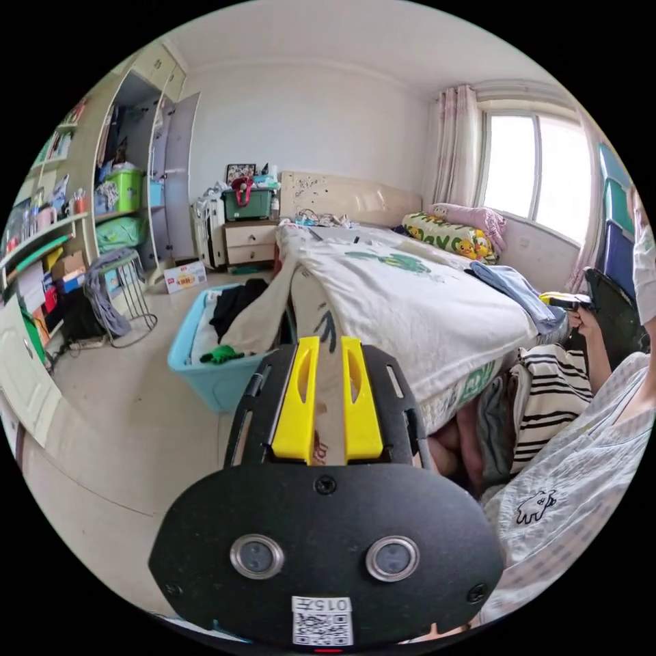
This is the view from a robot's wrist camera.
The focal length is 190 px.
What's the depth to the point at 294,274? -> 29.0 inches.
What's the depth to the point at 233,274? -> 95.1 inches.
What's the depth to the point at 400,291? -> 20.3 inches.
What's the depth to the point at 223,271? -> 97.8 inches.
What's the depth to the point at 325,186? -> 104.6 inches.
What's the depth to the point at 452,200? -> 100.0 inches.
